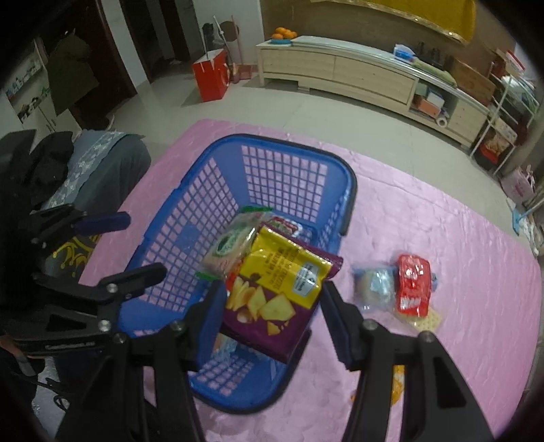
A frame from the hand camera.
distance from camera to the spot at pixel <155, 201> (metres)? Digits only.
0.363

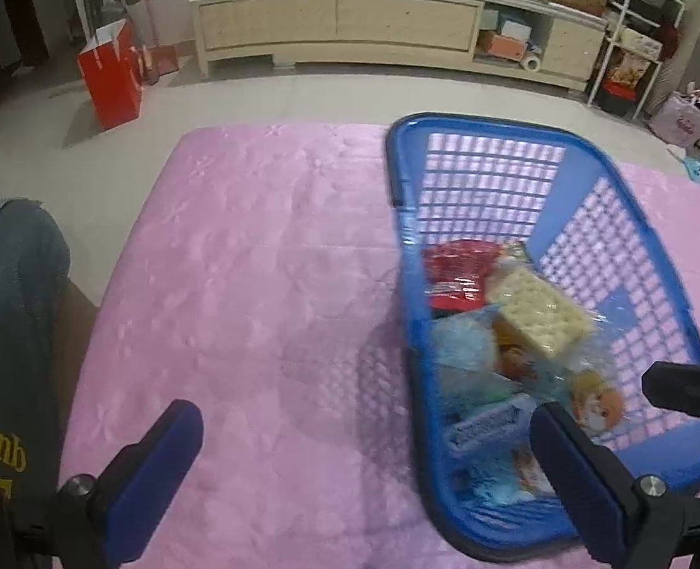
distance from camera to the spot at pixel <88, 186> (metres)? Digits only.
1.038

